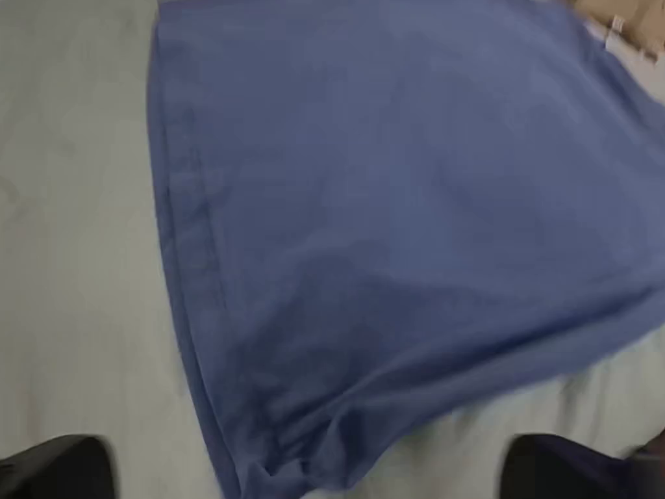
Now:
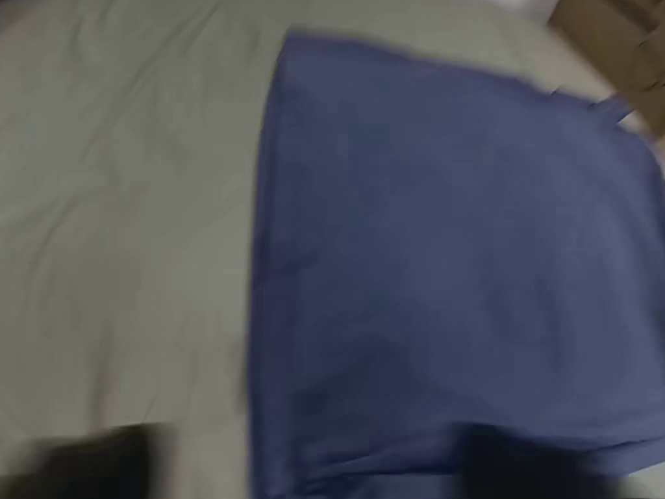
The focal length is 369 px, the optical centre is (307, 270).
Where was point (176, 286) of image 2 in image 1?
[86, 274]
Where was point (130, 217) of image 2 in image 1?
[31, 225]
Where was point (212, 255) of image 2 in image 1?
[115, 230]
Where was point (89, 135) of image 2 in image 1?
out of view
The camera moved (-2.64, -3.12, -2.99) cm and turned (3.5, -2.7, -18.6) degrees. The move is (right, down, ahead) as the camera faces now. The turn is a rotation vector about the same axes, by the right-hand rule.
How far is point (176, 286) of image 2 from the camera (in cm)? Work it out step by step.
Same point in image 1: (86, 274)
Lens distortion: too large to triangulate
Depth ~ 20.2 cm
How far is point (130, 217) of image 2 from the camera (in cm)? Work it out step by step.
Same point in image 1: (31, 225)
Lens distortion: too large to triangulate
Depth ~ 22.0 cm
